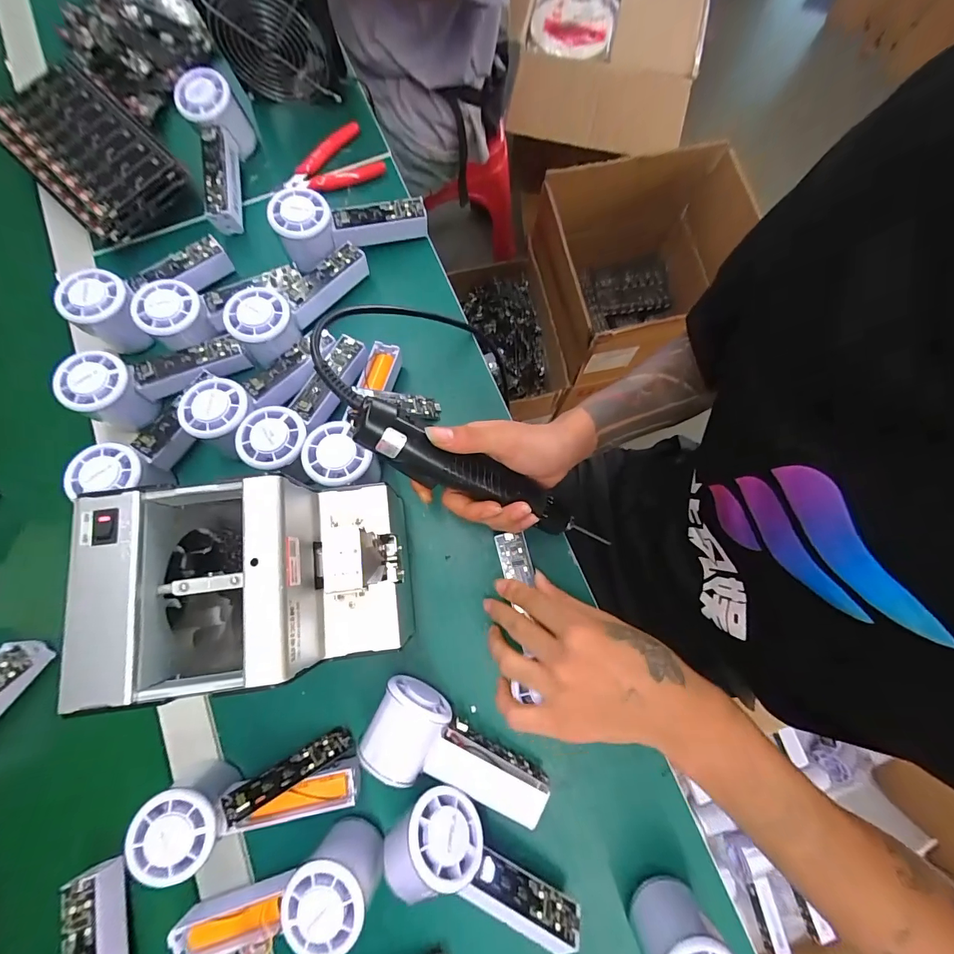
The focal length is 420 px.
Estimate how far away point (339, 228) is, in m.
0.399
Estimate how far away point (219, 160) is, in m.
0.423
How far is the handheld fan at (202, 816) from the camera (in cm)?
31.6
